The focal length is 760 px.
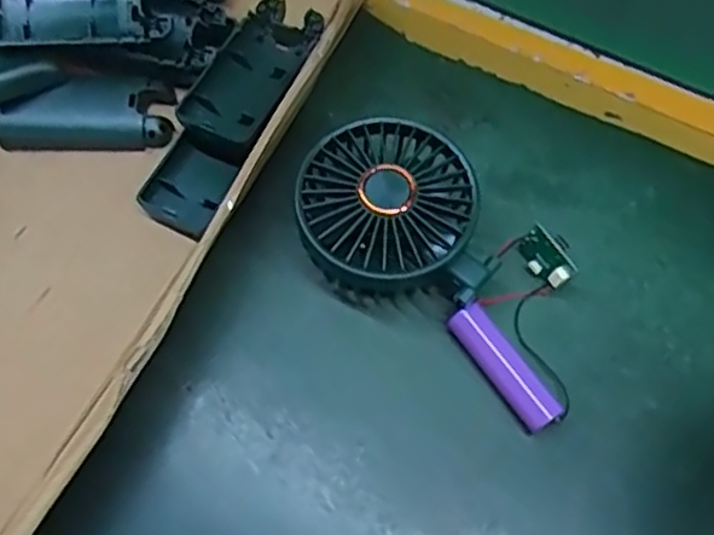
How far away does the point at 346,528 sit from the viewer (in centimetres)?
34.1

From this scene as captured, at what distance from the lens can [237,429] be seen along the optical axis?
36.1cm

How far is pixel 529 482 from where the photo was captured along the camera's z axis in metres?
0.352

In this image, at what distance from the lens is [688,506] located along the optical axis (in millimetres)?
351

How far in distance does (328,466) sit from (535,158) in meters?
0.202

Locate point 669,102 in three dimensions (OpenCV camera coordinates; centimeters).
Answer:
(18.2, -9.7, 44.5)

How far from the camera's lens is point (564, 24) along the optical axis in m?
0.770

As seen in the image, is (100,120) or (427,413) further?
(100,120)

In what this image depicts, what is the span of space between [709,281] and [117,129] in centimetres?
32.0

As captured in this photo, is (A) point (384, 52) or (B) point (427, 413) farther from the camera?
(A) point (384, 52)

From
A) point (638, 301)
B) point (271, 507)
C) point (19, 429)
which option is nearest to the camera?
point (271, 507)

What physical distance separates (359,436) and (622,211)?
18.5 centimetres

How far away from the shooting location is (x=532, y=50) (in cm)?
44.7

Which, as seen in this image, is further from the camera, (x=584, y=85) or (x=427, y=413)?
(x=584, y=85)

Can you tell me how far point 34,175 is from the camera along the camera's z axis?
1.329 feet

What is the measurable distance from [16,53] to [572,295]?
31.2cm

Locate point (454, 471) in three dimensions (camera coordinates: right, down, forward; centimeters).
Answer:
(4.5, 9.5, 35.2)

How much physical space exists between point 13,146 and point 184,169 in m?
0.095

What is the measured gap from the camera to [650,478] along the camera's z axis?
356 millimetres

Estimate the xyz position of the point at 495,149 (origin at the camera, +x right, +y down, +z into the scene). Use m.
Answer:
(0.077, -0.066, 0.422)

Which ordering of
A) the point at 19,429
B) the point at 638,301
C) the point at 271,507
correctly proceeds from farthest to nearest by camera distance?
the point at 19,429, the point at 638,301, the point at 271,507

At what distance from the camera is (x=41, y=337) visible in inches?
15.81

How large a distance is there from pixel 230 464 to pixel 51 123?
0.207m
